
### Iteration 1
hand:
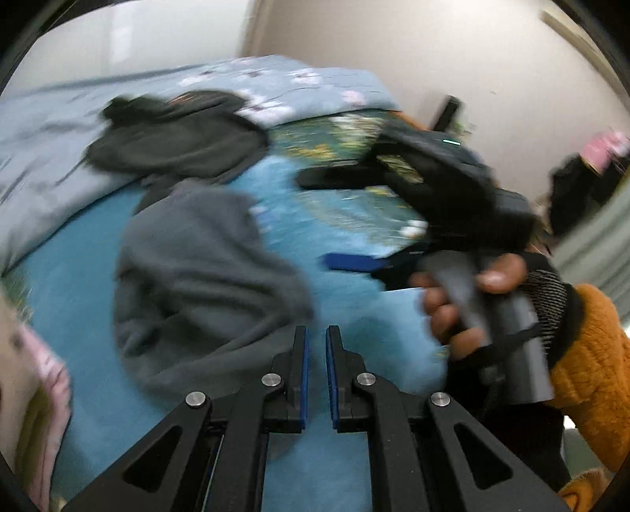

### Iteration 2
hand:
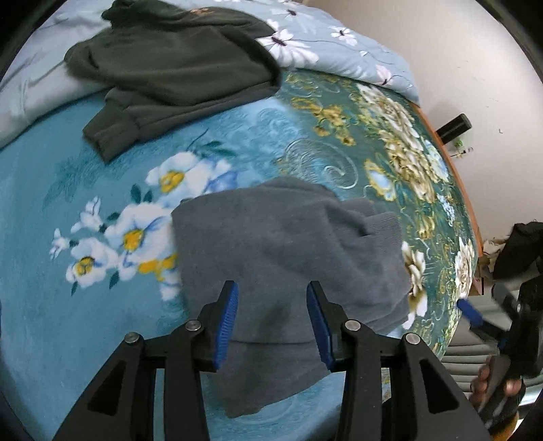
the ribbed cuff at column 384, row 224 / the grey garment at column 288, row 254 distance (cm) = 11
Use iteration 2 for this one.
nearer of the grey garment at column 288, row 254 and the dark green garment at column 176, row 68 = grey garment
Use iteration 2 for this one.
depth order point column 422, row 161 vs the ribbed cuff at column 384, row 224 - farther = point column 422, row 161
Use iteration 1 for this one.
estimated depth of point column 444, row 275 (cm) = 14
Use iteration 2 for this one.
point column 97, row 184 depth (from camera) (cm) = 17
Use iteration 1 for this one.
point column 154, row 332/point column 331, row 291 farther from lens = point column 331, row 291
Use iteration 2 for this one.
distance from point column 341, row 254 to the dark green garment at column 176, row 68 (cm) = 32
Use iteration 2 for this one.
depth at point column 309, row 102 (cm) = 34
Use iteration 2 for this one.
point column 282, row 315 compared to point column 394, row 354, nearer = point column 394, row 354
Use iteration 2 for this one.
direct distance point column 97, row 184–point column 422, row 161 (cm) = 75
